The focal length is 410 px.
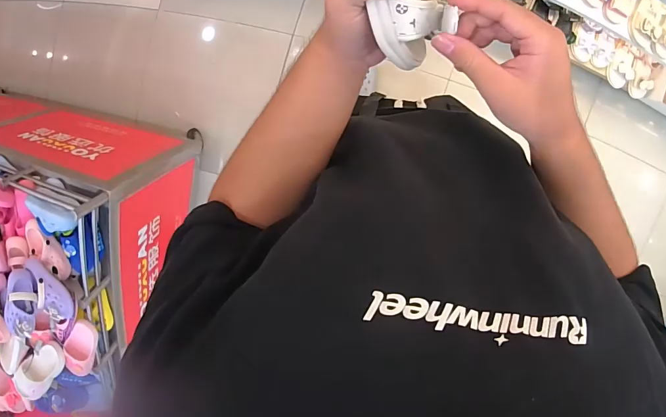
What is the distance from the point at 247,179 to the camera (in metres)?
0.358

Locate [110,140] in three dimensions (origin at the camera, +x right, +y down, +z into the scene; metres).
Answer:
(-0.758, -0.224, 1.201)

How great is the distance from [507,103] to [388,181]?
0.105m

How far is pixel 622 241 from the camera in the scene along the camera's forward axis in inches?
12.57

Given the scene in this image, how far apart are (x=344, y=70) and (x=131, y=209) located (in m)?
0.882

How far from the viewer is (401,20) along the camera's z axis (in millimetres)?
266

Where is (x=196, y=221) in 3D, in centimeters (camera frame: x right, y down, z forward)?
(-12.9, 1.1, 36.7)

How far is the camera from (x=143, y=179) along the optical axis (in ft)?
3.374

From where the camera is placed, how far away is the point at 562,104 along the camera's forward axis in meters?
0.251

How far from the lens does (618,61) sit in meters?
1.090

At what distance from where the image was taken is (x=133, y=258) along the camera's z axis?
42.16 inches

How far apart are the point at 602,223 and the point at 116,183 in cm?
101.1

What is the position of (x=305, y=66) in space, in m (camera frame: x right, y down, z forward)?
(-0.025, -0.117, 0.321)

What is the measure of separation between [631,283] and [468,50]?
0.286 m

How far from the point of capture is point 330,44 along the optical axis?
296 millimetres

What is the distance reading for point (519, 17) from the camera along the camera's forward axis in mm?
233
